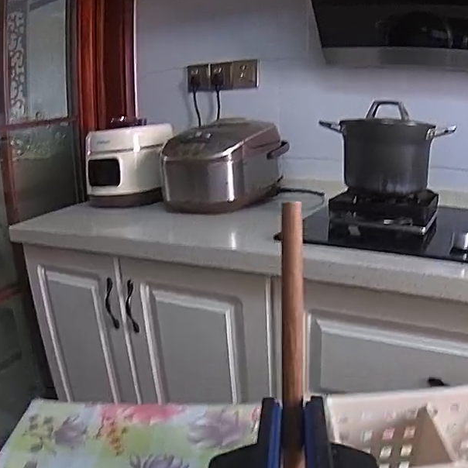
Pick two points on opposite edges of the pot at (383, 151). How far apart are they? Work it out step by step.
True span ≈ 24.8 cm
Opposite edges: (322, 120), (427, 169)
Span in the image = √((427 - 322)² + (169 - 120)²) = 116 px
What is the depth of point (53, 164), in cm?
143.8
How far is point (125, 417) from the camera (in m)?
0.544
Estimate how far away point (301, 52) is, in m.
1.261
